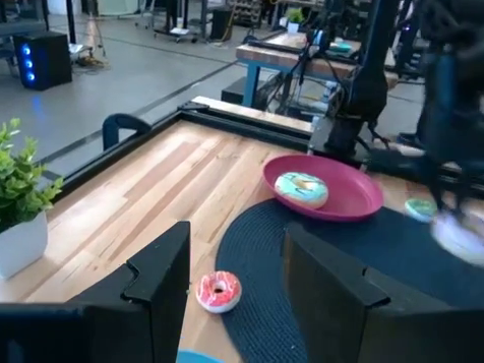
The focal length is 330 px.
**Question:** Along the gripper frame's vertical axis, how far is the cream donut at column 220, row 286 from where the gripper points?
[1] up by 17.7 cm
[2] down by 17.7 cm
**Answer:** 2

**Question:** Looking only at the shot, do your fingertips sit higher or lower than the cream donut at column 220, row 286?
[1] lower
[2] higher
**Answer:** 2

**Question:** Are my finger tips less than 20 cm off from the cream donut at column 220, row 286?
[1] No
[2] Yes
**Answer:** 1

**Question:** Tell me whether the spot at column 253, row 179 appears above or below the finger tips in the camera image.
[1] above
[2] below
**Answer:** 1

